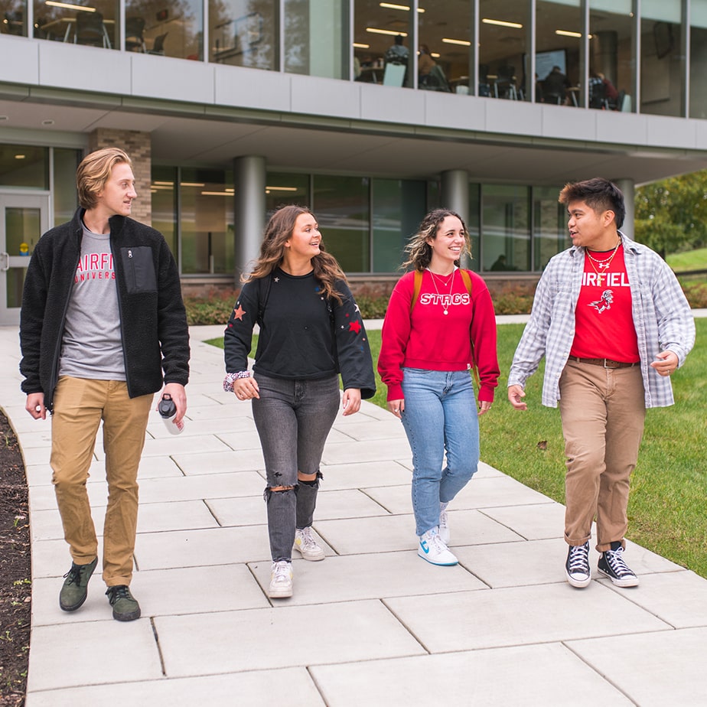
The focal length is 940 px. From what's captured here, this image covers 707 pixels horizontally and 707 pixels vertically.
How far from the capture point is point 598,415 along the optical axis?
459 cm

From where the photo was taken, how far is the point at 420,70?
69.4 feet

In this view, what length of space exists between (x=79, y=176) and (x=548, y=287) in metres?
2.33

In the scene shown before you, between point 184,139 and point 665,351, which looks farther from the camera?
point 184,139

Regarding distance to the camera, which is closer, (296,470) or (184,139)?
(296,470)

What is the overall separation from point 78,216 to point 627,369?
2.72 metres

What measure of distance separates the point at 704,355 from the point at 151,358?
1114 cm

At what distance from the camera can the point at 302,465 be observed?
4785 millimetres

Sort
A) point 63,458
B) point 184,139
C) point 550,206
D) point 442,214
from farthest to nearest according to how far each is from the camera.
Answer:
point 550,206 > point 184,139 > point 442,214 > point 63,458

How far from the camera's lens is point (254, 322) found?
4.64 m

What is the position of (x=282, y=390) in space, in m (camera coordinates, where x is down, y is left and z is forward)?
(0.18, 0.35, 4.59)

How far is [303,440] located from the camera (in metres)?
4.73

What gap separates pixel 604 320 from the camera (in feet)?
15.2

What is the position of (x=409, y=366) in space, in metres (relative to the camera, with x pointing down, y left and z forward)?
(0.07, -0.30, 4.92)

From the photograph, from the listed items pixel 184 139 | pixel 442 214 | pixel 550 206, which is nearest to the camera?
pixel 442 214

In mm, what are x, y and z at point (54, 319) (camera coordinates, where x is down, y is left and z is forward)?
(-148, 1295, 4059)

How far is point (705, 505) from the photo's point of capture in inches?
239

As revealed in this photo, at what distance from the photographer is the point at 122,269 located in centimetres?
413

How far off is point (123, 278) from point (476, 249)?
81.2 feet

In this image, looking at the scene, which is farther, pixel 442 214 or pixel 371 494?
pixel 371 494

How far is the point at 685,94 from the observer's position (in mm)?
24828

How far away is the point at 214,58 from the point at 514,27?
8.09 m

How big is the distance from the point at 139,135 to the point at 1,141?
2.70 metres
